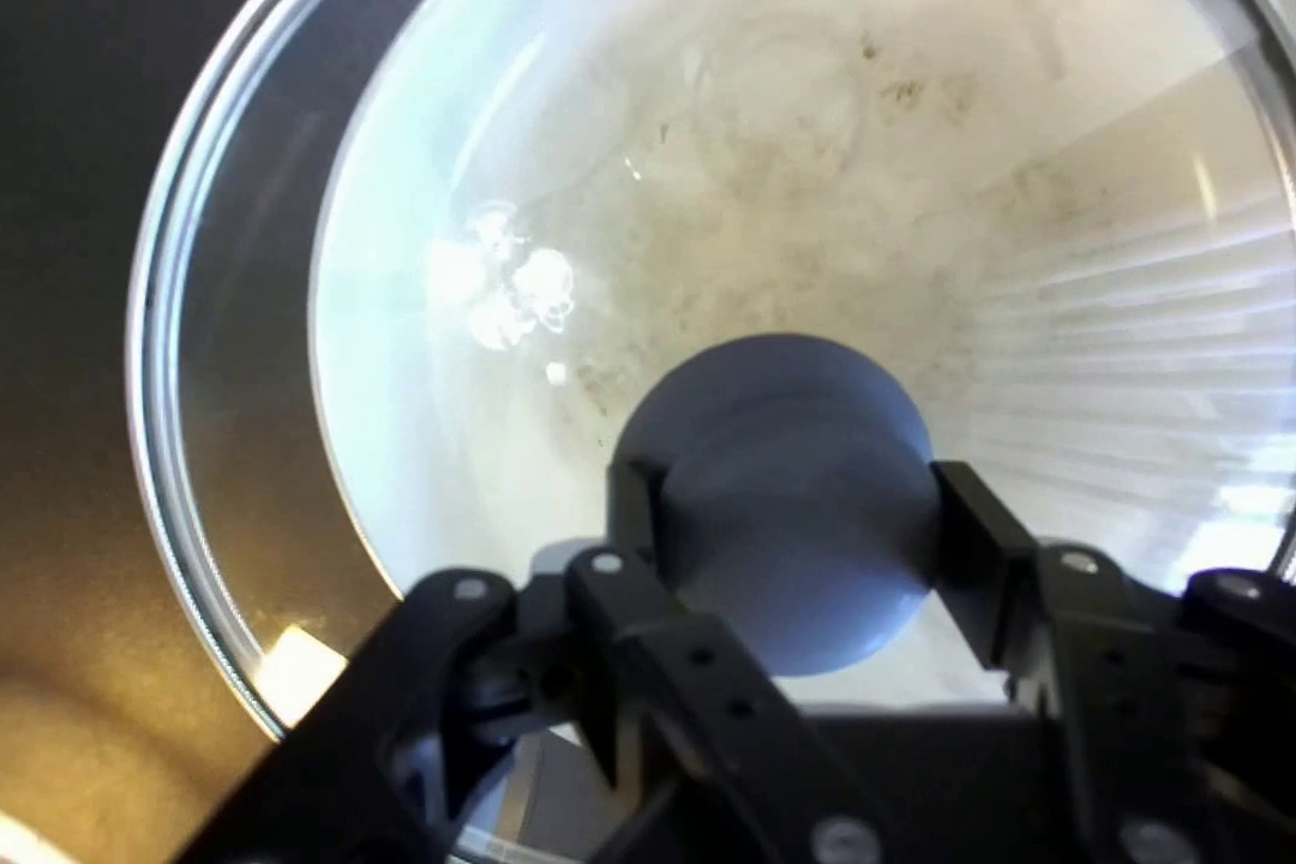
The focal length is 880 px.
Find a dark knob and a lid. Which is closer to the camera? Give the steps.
Dark knob: at (783, 395), depth: about 15.4 cm
Lid: at (253, 300), depth: about 30.4 cm
Comparison: 15.4 < 30.4
Closer to the camera: dark knob
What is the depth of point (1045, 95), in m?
0.248
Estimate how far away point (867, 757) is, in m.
0.090
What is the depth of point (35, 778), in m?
0.409
